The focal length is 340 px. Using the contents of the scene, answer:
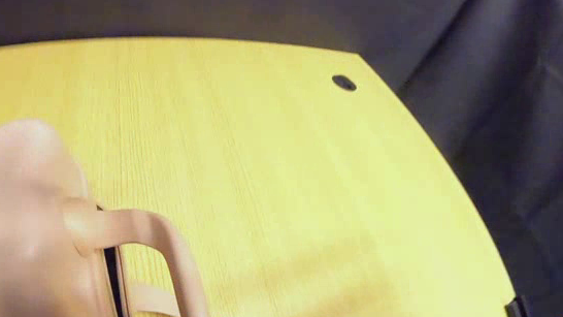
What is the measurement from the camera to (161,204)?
281 mm

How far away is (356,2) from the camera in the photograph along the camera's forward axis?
0.503 meters

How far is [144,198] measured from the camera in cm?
27.8

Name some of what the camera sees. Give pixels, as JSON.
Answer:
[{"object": "yellow wooden bench", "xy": [265, 161]}]

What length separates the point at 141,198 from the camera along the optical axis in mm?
277
